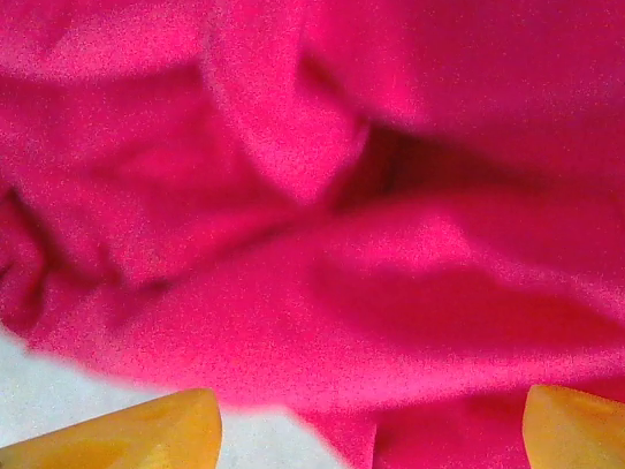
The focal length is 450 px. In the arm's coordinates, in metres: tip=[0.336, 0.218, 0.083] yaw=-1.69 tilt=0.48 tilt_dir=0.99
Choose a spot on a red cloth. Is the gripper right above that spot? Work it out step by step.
Red cloth: at (372, 197)
Going straight down, the gripper lands at: (433, 327)
Error right in the image ≈ -0.029 m
Error up in the image ≈ 0.032 m
Image right, in the arm's axes = (cos(yaw), sin(yaw)) = (cos(-1.69), sin(-1.69)) = (-0.119, -0.993)
Image up, in the arm's axes = (-sin(yaw), cos(yaw)) = (0.993, -0.119)
Move = error right × image right + error up × image up = -0.029 × (-0.119, -0.993) + 0.032 × (0.993, -0.119) = (0.035, 0.025) m
New position = tip + move = (0.336, 0.218) + (0.035, 0.025) = (0.371, 0.243) m
Length of the move = √(0.035² + 0.025²) = 0.043 m
Lined up (within 0.02 m)? 0.043 ≥ 0.02, so no
